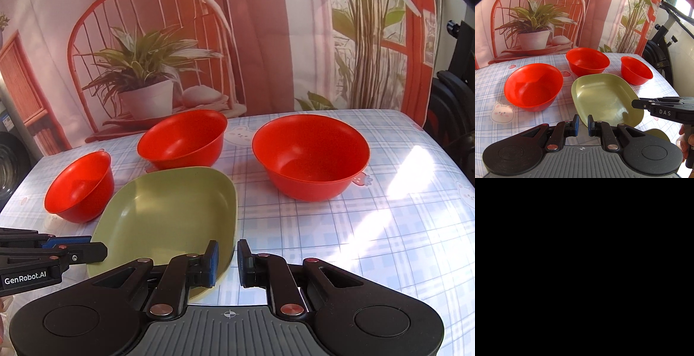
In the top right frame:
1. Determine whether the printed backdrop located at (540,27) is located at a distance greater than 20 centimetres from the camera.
Yep
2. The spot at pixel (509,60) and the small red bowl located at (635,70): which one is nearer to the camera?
The small red bowl located at (635,70)
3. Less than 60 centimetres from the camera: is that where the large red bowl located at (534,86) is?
Yep
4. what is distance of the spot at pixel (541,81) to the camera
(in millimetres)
232 millimetres
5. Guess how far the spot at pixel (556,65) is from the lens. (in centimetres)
31.1 centimetres
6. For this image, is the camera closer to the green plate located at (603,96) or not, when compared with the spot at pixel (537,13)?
Yep
